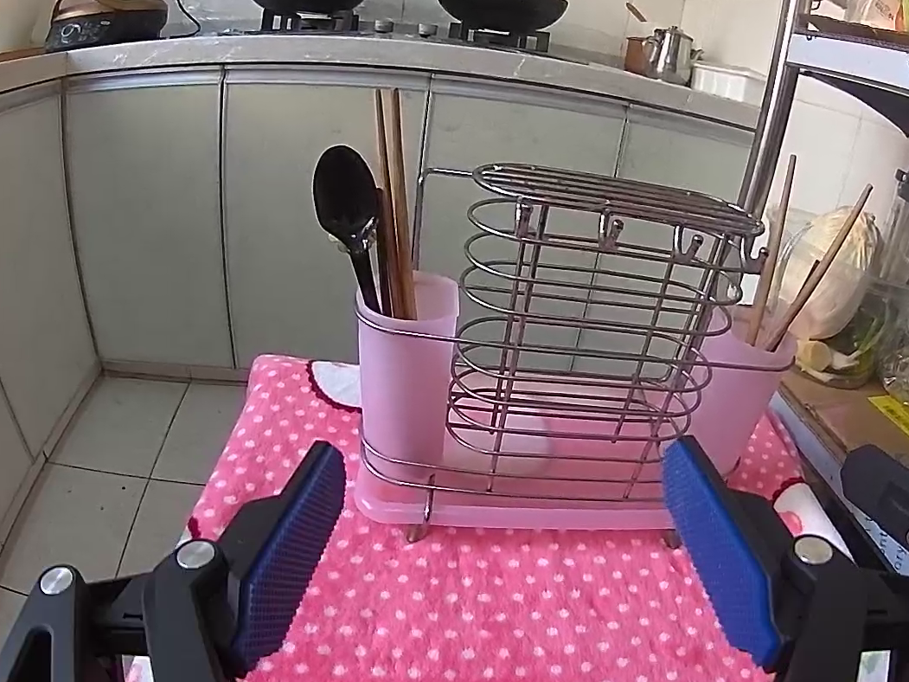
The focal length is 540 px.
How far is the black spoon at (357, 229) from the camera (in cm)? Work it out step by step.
Physical size: about 2.9 cm
Endpoints: (323, 229), (376, 229)
Size in pixels = 376 - 323 = 53 px
Depth = focal length * physical size / size in pixels = 540 * 2.9 / 53 = 29.5 cm
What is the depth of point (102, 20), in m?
0.711
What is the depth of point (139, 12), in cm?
78.7
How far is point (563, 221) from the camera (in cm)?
109.2
